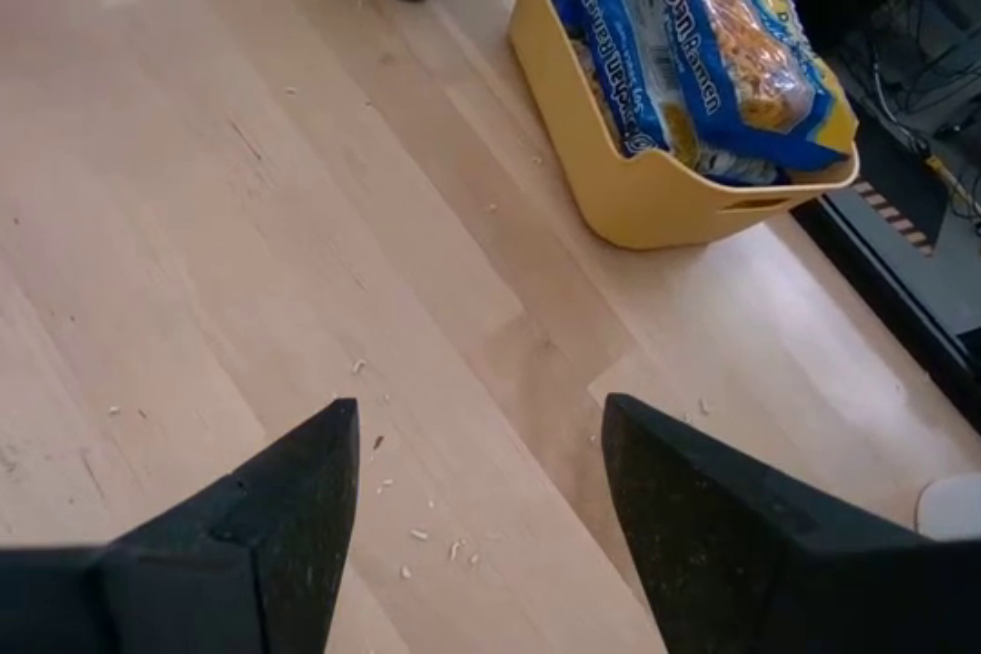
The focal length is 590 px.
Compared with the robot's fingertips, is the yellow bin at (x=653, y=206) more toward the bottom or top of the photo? Top
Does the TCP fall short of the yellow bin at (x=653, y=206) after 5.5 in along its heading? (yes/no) Yes
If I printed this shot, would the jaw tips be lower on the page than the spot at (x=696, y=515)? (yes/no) No
